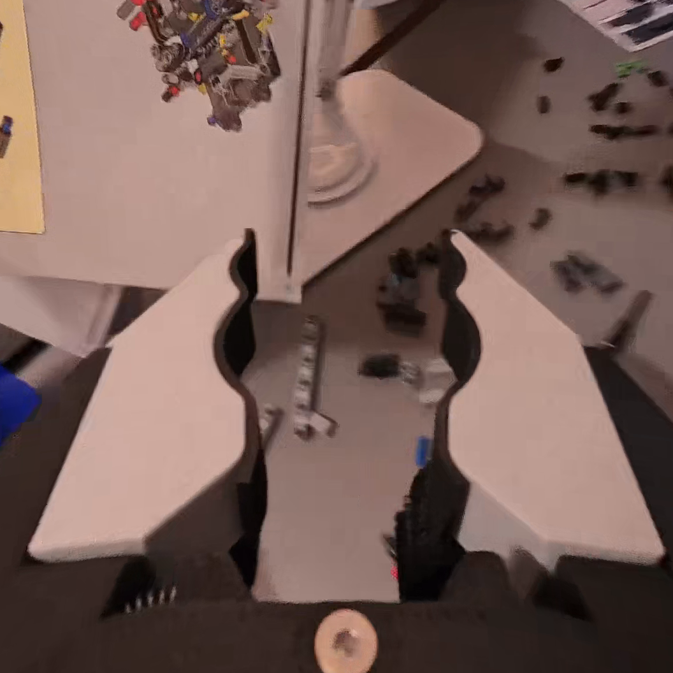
If I'm looking through this camera, how far away is the spot at pixel (154, 91)? In m, please. Answer: 0.200 m
The spot at pixel (316, 649) to the spot at pixel (208, 314), how far? In m, please. Answer: 0.063 m
Which is nearer in depth, the spot at pixel (316, 649) or the spot at pixel (617, 81)? Answer: the spot at pixel (316, 649)
Tell me the distance from the viewpoint to the spot at pixel (604, 69). In m, please. Answer: 0.407 m
Hey, which is nearer the camera, the spot at pixel (208, 314) or the spot at pixel (224, 209)? Answer: the spot at pixel (208, 314)
Not the pixel distance, the real one: how far is the spot at pixel (154, 91) from the spot at pixel (224, 209)? In m, please. Answer: 0.053 m
Taking depth into account, what's the distance between the spot at pixel (604, 69) and the spot at pixel (617, 81)? In m, please. Answer: 0.023 m
From the camera, how far is the spot at pixel (607, 261)? In m, please. Answer: 0.329 m
